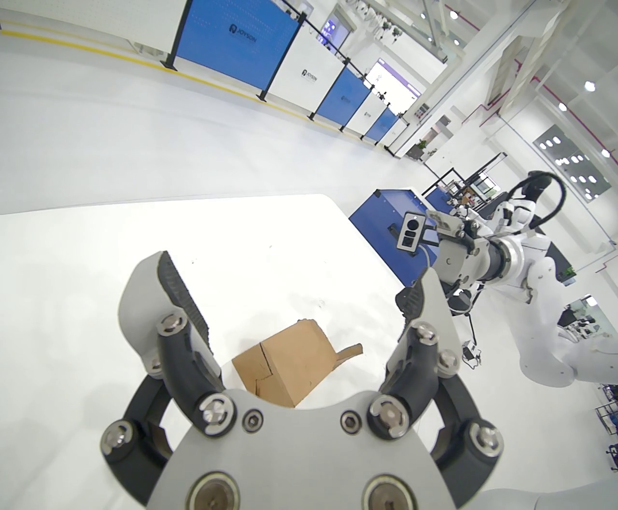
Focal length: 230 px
Give me the direct distance from the spot at (322, 243) to the spot at (133, 447). Answer in inches. Answer in JSON.
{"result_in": 23.9}
Compute the norm of the vector from the spot at (171, 332) to the spot at (71, 452). Answer in inches. Answer in JSON.
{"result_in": 9.5}
Need depth of the spot at (171, 332) from the camera. Answer in inches. Answer in JSON.
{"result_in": 3.0}
Can you tell me which is farther away, the spot at (406, 86) or the spot at (169, 112)? Answer in JSON.
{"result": "spot at (406, 86)"}
Where along the depth axis is the spot at (322, 243), counting from the camera? Answer in inches. Answer in JSON.
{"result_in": 25.6}
